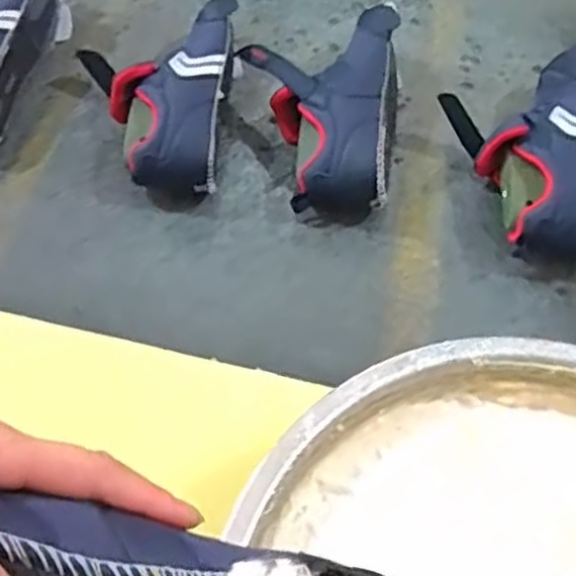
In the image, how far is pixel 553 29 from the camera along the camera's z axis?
797 mm

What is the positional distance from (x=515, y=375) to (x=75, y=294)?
0.35m

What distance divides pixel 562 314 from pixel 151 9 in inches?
20.78

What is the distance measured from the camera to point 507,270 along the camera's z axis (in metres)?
0.64

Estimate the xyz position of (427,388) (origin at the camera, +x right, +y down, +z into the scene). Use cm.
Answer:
(8.2, 5.9, 44.3)

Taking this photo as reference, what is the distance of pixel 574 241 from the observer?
609 mm

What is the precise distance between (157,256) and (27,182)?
0.14 metres

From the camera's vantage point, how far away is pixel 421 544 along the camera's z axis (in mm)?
437

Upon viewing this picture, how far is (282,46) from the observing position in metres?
0.78

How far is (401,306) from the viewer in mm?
609

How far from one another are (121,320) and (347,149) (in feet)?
0.77

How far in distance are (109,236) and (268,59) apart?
0.732ft

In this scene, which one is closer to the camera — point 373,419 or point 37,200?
point 373,419

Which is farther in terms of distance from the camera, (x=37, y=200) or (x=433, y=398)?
(x=37, y=200)

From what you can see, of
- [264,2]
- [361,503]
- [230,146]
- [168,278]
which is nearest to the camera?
[361,503]

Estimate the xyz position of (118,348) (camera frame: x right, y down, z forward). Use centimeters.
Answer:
(-12.1, 4.3, 53.4)

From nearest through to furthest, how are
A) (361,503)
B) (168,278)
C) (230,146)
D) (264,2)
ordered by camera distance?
(361,503)
(168,278)
(230,146)
(264,2)

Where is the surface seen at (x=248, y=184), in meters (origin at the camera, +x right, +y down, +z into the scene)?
(-0.036, -0.095, 0.680)

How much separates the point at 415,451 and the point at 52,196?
0.39 meters

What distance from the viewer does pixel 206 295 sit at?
2.015ft

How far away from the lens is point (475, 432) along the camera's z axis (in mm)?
457

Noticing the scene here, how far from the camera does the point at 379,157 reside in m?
0.62

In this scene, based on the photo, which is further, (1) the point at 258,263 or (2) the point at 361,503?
(1) the point at 258,263
